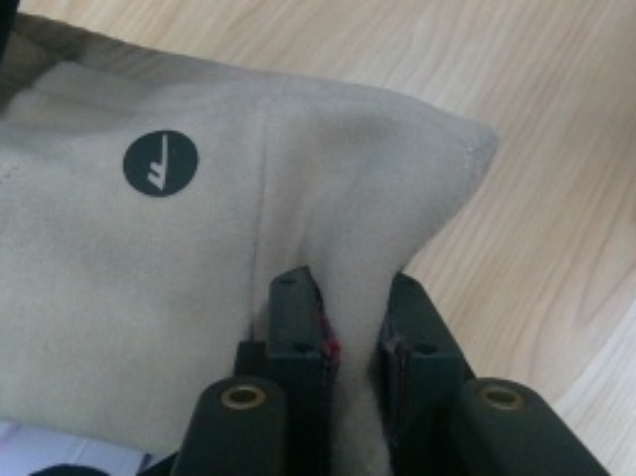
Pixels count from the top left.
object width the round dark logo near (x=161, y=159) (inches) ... 0.6
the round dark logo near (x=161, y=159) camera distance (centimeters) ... 11.7
